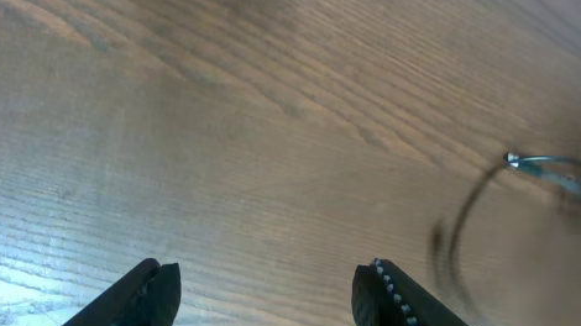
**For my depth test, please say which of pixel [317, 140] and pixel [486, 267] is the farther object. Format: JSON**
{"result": "pixel [486, 267]"}

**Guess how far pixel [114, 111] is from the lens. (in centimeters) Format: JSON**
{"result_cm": 29.4}

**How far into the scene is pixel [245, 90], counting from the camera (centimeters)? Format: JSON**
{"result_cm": 33.5}

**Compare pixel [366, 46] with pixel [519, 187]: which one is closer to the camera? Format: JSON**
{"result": "pixel [366, 46]"}

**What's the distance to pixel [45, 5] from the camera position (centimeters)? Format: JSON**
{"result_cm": 26.9}

